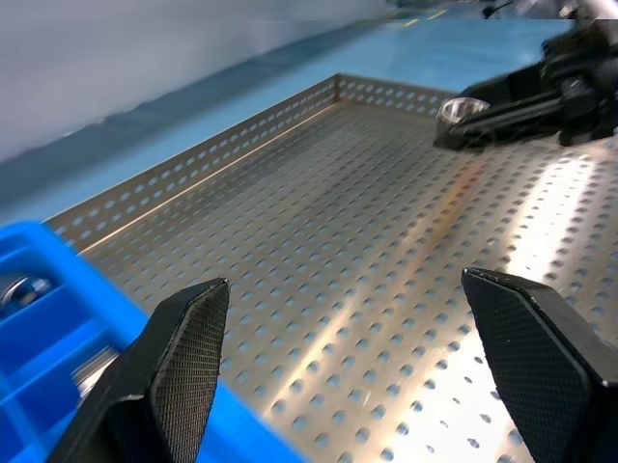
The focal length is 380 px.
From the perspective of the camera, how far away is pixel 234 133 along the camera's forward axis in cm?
43.6

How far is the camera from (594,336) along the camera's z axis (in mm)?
67

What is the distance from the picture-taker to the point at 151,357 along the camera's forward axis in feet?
0.221

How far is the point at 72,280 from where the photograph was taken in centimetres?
21.9

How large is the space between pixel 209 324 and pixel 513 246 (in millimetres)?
285

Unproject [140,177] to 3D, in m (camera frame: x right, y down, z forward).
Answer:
(-0.163, -0.058, 0.365)

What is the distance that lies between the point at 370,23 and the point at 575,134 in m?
0.836

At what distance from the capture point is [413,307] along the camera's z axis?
264 millimetres

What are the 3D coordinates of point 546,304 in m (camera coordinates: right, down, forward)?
(0.047, 0.013, 0.075)

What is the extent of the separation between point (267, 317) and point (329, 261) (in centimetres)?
6.9

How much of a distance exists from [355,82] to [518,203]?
277mm

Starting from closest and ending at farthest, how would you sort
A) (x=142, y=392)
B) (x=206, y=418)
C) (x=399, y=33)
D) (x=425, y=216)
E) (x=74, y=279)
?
1. (x=142, y=392)
2. (x=206, y=418)
3. (x=74, y=279)
4. (x=425, y=216)
5. (x=399, y=33)

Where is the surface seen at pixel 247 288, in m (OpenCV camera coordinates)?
(-0.048, 0.040, 0.295)

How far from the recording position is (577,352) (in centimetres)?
6.3

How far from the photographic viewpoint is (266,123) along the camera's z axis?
0.467 m

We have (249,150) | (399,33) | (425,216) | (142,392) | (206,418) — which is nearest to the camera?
(142,392)

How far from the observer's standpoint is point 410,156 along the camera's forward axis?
42.0 centimetres

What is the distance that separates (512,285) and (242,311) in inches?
8.67

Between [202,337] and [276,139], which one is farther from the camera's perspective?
[276,139]

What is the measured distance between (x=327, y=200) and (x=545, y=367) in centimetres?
30.7

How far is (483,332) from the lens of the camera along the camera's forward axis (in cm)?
9.7

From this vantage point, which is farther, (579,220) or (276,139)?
(276,139)

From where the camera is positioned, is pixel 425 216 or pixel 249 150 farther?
pixel 249 150
